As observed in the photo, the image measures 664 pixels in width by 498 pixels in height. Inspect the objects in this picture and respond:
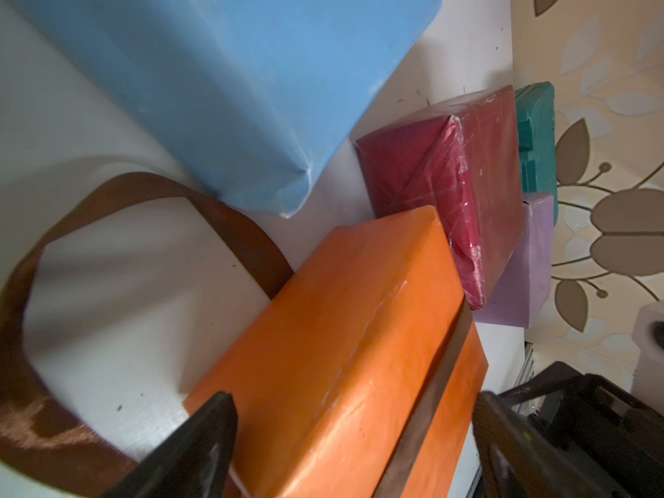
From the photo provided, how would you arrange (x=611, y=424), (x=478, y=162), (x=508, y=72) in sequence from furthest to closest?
(x=508, y=72)
(x=611, y=424)
(x=478, y=162)

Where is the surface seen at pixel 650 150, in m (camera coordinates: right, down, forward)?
(0.529, -0.154, 0.415)

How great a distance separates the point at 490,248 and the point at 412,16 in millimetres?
149

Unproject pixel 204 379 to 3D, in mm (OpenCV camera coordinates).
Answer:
(-61, 59, 141)

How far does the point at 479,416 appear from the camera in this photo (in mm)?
87

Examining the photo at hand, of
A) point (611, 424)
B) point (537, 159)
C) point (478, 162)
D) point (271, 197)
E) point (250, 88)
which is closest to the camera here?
point (250, 88)

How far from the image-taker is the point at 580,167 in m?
0.48

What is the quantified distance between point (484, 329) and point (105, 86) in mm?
461

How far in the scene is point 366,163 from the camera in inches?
8.12

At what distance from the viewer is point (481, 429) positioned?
86mm

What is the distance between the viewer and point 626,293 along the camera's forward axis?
48.2 cm

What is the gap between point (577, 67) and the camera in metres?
0.45

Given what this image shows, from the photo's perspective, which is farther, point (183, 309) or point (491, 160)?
point (491, 160)

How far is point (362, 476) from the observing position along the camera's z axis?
101 mm

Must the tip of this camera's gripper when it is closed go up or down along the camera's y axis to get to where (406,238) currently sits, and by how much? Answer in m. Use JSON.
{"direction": "up", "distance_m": 0.055}

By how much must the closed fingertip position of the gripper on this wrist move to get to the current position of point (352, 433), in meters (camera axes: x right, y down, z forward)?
(-0.001, 0.010, 0.002)

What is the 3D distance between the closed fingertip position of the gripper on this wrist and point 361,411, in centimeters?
0.6

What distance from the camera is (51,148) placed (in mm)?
108

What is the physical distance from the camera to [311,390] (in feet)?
0.32

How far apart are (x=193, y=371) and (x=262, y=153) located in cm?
10.8

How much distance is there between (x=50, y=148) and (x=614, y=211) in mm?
716

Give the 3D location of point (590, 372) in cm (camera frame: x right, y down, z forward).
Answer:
(56.5, 25.1, 55.7)

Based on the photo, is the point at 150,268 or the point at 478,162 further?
the point at 478,162

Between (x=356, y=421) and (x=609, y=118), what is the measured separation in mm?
643

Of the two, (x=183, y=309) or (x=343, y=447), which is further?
(x=183, y=309)

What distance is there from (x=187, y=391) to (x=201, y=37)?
0.446ft

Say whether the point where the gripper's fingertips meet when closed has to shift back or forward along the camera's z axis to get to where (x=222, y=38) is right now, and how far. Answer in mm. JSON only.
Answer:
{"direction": "back", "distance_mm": 27}
